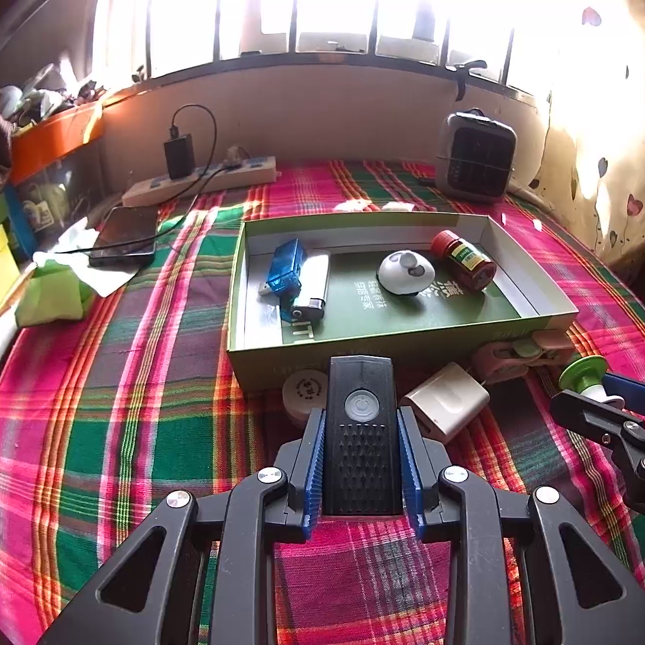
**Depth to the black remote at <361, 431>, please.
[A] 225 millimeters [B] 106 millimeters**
[B] 106 millimeters

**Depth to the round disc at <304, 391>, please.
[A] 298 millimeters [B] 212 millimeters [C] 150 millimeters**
[C] 150 millimeters

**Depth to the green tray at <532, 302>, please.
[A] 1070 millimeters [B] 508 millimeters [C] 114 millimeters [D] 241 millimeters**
[D] 241 millimeters

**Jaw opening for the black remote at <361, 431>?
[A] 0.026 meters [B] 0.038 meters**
[A] 0.026 meters

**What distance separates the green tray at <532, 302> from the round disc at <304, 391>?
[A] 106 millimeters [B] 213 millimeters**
[B] 213 millimeters

